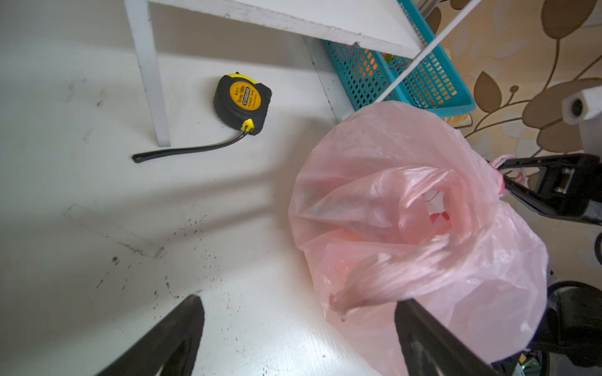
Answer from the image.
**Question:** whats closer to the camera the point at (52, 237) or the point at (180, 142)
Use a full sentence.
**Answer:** The nearer to the camera, of the point at (52, 237) and the point at (180, 142), is the point at (52, 237).

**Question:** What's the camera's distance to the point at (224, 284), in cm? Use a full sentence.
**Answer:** The z-distance from the camera to the point at (224, 284) is 22.0 cm.

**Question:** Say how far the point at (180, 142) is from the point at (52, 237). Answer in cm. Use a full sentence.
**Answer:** The distance from the point at (180, 142) to the point at (52, 237) is 13.4 cm.

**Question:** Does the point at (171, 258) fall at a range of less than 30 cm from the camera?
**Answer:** yes

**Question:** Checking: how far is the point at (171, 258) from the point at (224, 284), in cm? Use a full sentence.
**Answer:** A straight line from the point at (171, 258) to the point at (224, 284) would be 5.8 cm long.

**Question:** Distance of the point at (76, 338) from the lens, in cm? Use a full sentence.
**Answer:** From the lens, the point at (76, 338) is about 16.5 cm away.

